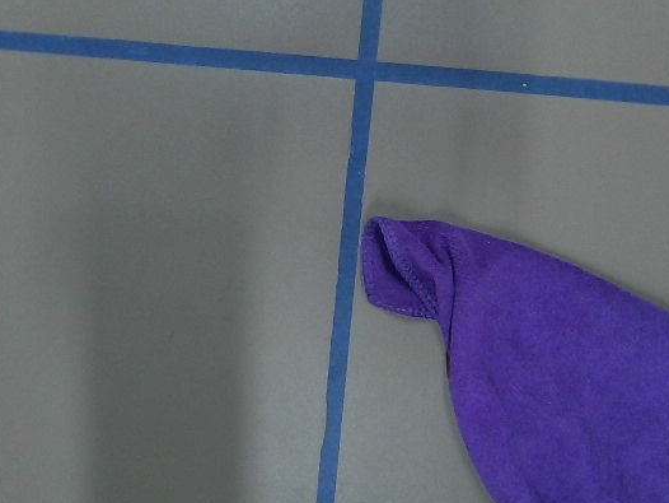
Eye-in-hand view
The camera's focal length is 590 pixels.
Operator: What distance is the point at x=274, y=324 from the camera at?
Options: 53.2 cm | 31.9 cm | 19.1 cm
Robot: 31.9 cm
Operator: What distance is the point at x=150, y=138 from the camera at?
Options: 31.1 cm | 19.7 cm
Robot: 31.1 cm
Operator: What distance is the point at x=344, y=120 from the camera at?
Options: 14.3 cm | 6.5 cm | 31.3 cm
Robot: 31.3 cm
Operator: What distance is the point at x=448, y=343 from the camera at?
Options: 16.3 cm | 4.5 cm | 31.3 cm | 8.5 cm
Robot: 31.3 cm
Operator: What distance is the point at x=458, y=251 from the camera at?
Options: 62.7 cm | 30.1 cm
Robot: 30.1 cm
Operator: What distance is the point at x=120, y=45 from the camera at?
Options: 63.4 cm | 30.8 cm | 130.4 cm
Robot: 30.8 cm
